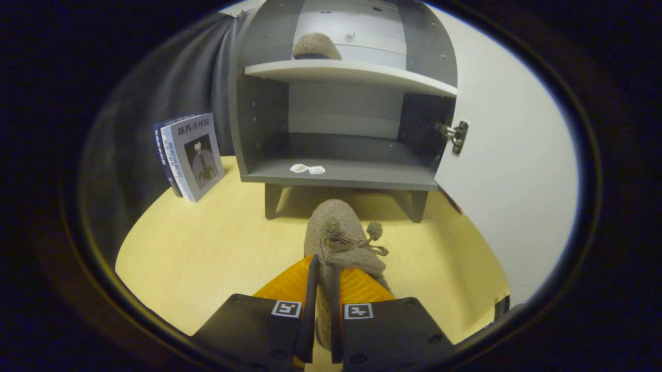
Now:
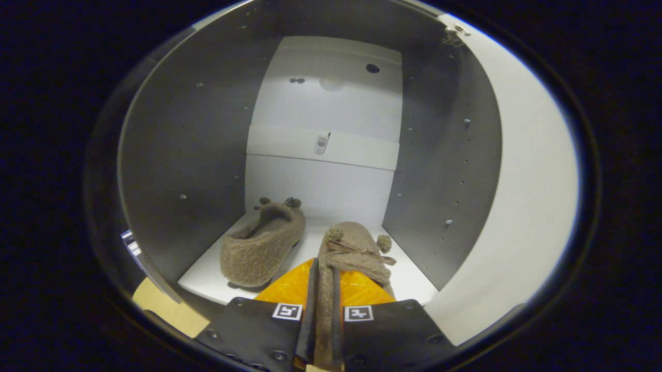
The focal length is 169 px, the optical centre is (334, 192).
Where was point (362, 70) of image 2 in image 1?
[370, 9]
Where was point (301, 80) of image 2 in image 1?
[328, 12]
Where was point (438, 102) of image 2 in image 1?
[421, 20]
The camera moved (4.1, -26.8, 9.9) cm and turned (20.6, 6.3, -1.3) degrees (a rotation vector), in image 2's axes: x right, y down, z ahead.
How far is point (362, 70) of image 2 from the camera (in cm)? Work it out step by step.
In image 1: (370, 9)
Lens distortion: too large to triangulate
Depth by eye: about 31.4 cm
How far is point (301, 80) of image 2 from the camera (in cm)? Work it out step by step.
In image 1: (328, 12)
Lens distortion: too large to triangulate
Depth by eye: about 30.8 cm
